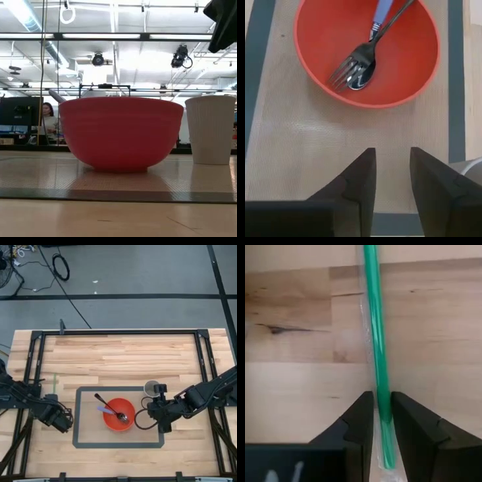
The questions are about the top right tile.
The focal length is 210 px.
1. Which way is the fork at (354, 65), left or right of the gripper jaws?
left
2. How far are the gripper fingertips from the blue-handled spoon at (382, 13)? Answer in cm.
18.9
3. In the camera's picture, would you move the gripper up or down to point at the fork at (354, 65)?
up
